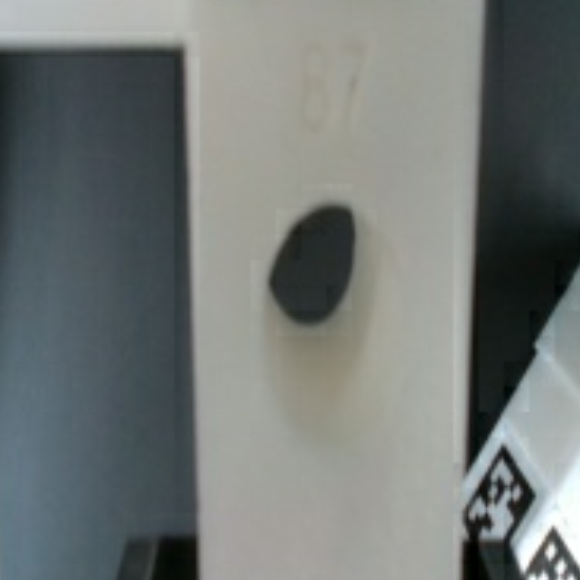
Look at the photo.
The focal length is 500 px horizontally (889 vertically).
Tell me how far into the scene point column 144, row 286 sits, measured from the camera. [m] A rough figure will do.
0.16 metres.
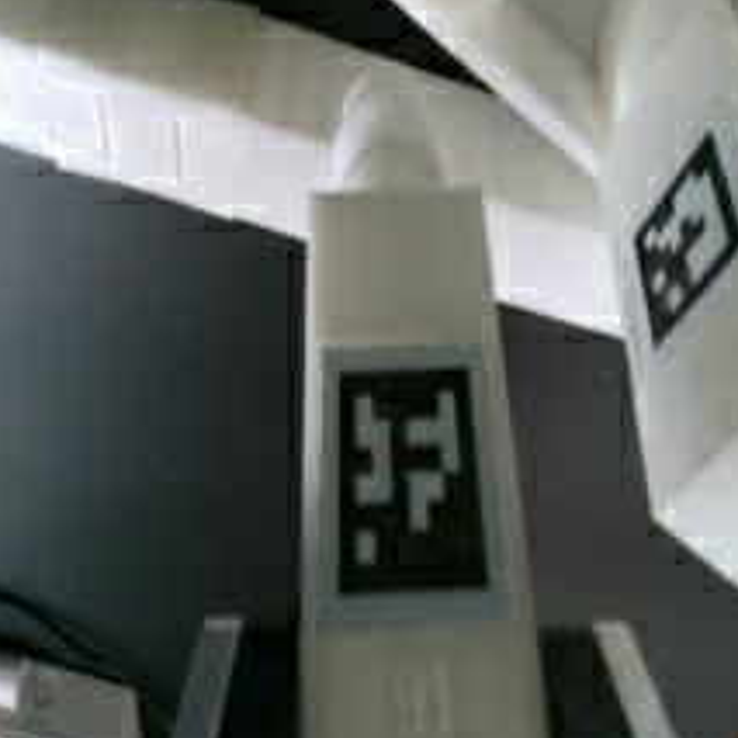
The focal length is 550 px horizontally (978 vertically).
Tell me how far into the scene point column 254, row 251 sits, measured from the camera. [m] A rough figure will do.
0.20 metres.
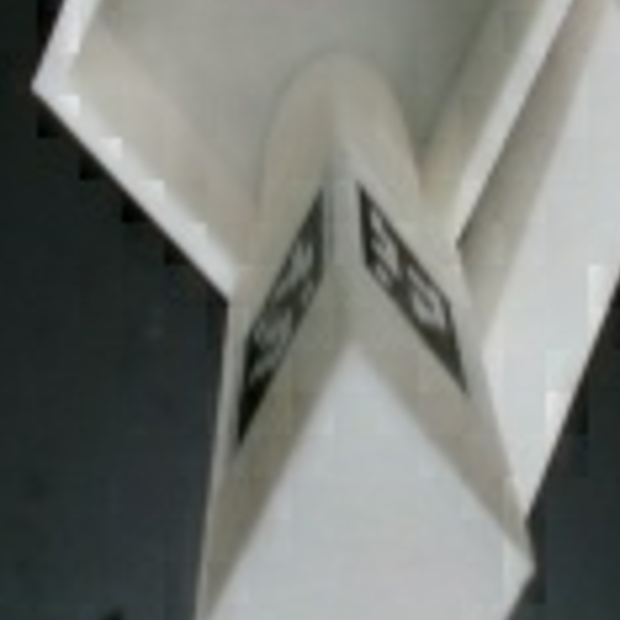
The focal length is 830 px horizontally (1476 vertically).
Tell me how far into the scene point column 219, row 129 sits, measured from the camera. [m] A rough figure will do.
0.18 metres.
